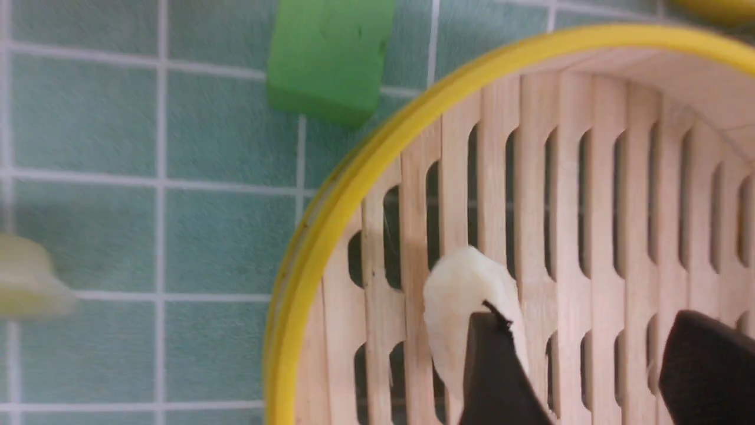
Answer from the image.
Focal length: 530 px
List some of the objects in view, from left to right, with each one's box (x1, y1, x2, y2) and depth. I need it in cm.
1. yellow object: [0, 234, 76, 319], 18.1 cm
2. yellow object: [263, 25, 755, 425], 14.0 cm
3. bamboo steamer basket: [264, 25, 755, 425], 19.5 cm
4. green block: [267, 0, 395, 127], 16.1 cm
5. pale yellow object: [424, 246, 529, 403], 17.0 cm

